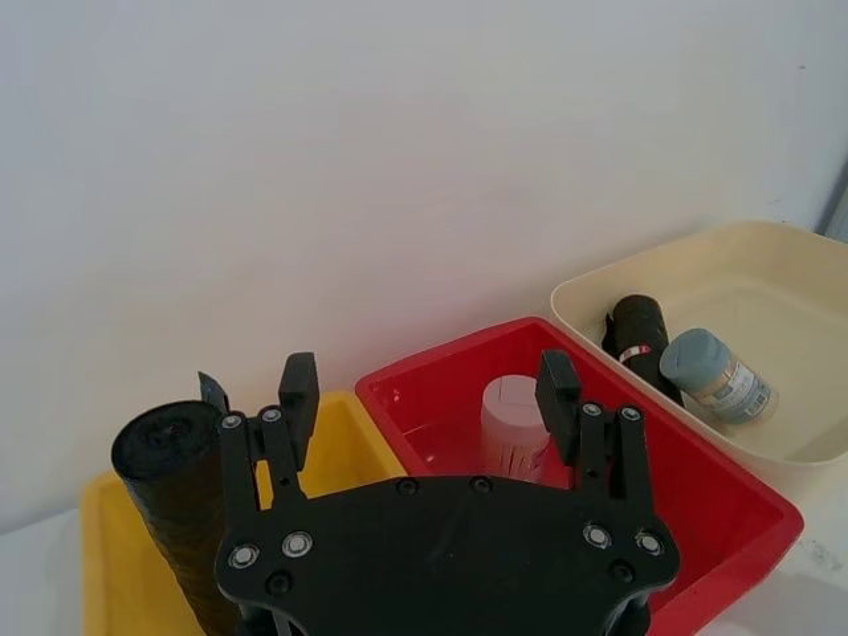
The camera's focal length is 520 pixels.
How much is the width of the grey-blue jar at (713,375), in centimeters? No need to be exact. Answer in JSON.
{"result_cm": 5}

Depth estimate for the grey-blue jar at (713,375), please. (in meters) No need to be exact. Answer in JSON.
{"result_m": 0.44}

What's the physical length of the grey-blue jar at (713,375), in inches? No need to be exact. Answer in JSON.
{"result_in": 4}

